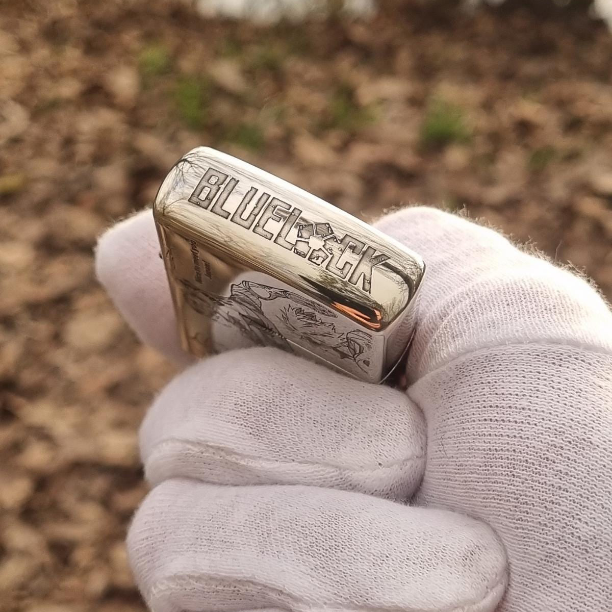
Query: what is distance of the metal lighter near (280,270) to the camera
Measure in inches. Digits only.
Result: 5.0
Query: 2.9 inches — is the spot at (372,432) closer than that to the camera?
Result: No
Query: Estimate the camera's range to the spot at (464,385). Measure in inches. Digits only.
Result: 5.2
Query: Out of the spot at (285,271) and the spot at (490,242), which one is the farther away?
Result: spot at (490,242)
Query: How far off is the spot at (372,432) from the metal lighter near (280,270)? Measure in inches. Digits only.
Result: 1.1
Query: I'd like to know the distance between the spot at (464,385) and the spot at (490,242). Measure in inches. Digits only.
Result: 1.1
